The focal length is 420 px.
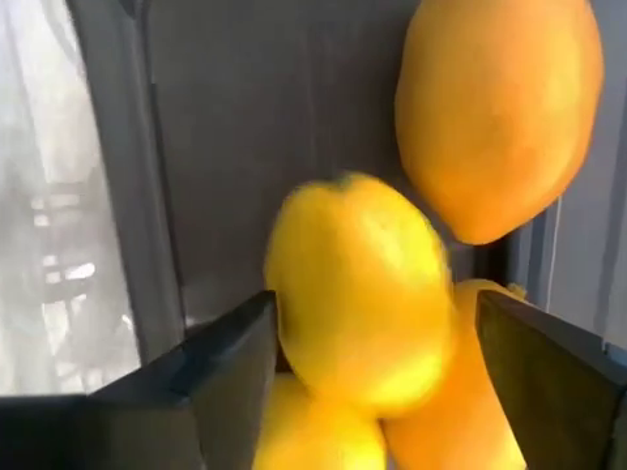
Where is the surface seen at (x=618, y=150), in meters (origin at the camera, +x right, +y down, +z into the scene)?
(0.144, -0.040, 0.189)

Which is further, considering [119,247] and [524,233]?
[524,233]

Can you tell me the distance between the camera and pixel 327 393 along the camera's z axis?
112 mm

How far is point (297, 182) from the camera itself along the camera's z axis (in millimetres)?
143

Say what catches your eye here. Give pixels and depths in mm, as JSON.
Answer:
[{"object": "orange fruit", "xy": [500, 119], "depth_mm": 101}, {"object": "blurred yellow fruit", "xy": [357, 294], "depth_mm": 99}]

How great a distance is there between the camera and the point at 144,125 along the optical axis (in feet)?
0.409

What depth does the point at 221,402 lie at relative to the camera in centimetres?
6.7

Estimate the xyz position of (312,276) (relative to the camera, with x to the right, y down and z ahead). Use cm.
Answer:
(0.0, 1.0, 10.3)

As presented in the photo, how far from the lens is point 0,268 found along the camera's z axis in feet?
0.402

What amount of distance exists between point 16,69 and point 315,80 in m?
0.080

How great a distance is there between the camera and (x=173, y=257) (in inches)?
5.35

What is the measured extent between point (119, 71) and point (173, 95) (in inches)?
0.58

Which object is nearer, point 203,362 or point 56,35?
point 203,362

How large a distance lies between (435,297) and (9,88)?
0.121m

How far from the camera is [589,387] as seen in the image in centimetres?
6.2

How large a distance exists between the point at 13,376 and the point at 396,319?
11.4cm

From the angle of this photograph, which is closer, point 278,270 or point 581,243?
point 278,270

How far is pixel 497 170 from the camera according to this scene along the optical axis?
0.348 feet
